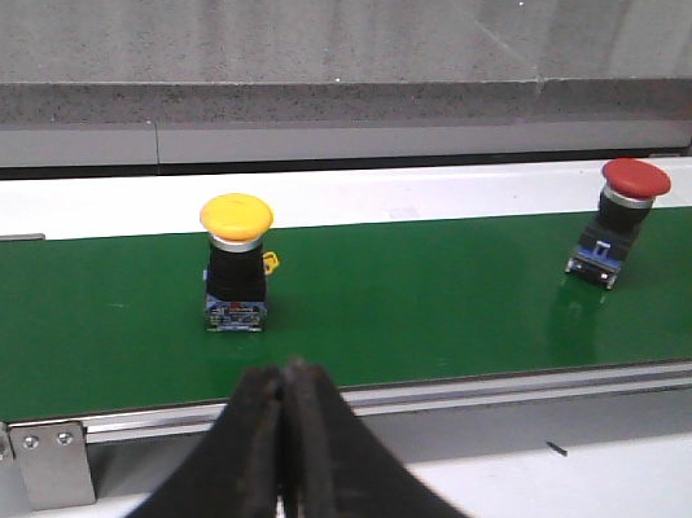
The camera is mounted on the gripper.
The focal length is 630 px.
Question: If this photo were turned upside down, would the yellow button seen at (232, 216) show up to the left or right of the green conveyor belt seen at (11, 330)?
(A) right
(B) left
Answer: (B) left

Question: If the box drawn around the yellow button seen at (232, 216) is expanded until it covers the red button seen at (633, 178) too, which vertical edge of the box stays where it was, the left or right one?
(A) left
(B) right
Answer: (A) left

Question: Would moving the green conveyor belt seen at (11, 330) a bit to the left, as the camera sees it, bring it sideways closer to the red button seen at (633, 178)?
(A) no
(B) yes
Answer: (A) no

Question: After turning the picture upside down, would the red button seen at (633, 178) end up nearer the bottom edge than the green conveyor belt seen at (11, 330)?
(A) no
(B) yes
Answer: (B) yes

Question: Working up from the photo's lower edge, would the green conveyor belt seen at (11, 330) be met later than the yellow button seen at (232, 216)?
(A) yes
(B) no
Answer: (B) no

